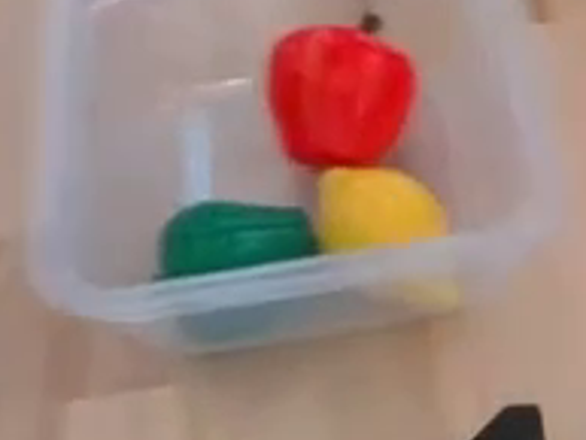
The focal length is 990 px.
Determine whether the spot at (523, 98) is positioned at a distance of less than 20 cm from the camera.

no

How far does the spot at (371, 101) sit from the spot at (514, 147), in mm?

approx 69 mm

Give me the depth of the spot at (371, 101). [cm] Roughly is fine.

I'd estimate 38 cm.

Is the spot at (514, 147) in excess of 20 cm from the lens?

yes

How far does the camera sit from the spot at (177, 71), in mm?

Depth: 446 mm.

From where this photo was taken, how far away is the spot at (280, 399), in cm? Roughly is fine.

It's 36 cm away.

